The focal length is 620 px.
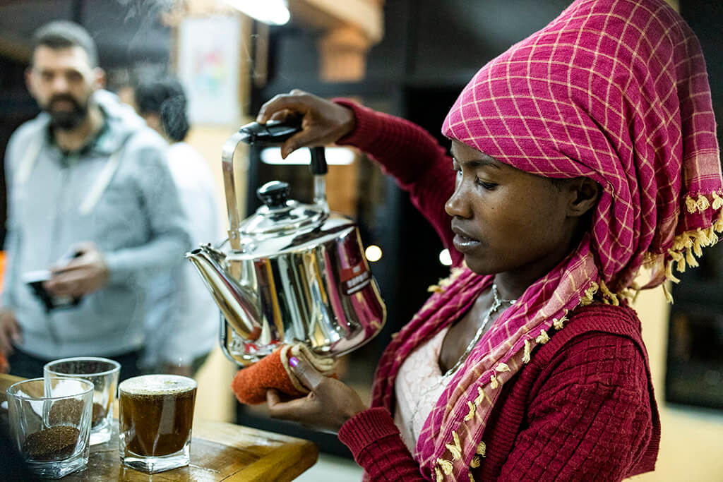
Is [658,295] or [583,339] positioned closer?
[583,339]

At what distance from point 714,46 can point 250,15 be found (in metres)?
2.09

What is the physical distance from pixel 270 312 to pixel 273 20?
7.05 feet

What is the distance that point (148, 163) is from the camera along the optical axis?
1.95 metres

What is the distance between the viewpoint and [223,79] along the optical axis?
9.14 feet

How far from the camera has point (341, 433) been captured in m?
0.80

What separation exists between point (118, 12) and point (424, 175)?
1788mm

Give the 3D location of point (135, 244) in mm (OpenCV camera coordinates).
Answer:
(-712, 11, 1948)

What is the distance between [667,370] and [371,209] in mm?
1290

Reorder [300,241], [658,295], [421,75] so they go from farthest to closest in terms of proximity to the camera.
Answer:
[421,75] > [658,295] > [300,241]

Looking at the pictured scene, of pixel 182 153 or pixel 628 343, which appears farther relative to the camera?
pixel 182 153

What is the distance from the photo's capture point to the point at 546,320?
0.75 metres

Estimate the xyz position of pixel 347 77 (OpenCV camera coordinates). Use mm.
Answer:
(-59, -697, 2629)

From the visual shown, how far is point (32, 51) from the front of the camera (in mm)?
1817

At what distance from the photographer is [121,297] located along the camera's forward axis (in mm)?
1909

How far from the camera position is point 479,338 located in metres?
0.90

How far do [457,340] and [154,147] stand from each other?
1378 millimetres

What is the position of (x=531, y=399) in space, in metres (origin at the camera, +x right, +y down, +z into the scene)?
(0.20, 0.19, 0.74)

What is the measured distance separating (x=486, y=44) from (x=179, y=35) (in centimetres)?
141

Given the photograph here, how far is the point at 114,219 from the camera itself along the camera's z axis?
1.91 meters

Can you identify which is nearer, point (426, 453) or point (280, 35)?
point (426, 453)

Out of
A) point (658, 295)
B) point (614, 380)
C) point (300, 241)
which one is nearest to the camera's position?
point (614, 380)

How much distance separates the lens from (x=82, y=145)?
1.92 m
